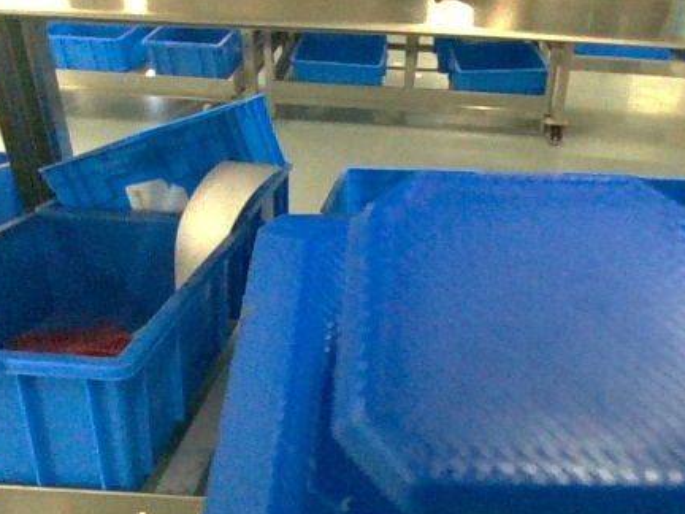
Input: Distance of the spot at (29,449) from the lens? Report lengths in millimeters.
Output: Somewhere near 625 millimeters.
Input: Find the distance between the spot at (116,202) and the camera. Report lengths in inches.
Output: Maybe 42.6 inches.
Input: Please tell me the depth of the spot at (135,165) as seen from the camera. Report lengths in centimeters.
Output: About 106.2 centimeters.
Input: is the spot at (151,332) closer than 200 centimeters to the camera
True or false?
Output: true
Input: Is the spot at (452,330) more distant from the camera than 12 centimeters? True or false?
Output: false
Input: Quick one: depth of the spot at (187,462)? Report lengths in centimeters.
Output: Its depth is about 67.5 centimeters.
